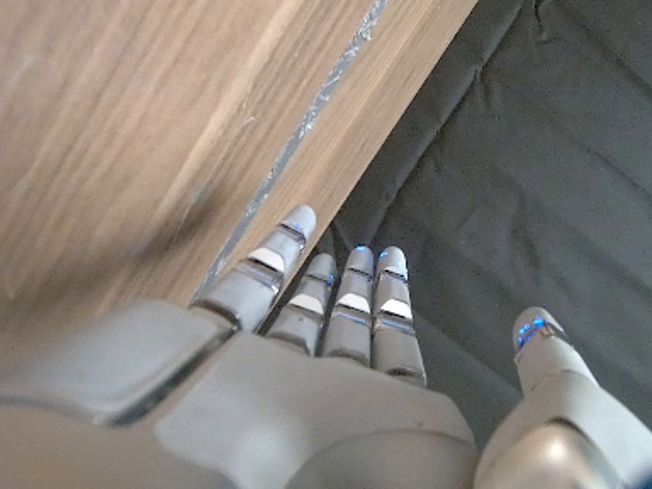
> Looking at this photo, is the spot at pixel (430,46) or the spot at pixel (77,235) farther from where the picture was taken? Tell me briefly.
The farther one is the spot at pixel (430,46).
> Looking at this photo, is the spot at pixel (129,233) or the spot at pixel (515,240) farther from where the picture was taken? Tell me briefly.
The farther one is the spot at pixel (515,240).
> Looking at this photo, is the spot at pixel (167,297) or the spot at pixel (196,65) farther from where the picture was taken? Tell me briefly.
The farther one is the spot at pixel (167,297).
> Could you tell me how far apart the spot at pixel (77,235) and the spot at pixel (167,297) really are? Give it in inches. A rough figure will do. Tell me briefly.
Approximately 4 inches.
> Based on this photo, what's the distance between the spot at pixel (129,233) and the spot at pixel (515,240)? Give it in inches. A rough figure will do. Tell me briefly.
Just about 17 inches.
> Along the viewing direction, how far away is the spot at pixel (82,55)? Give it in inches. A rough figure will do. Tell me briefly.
Close to 5 inches.
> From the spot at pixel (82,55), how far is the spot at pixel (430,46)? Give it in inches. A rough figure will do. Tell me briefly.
~14 inches
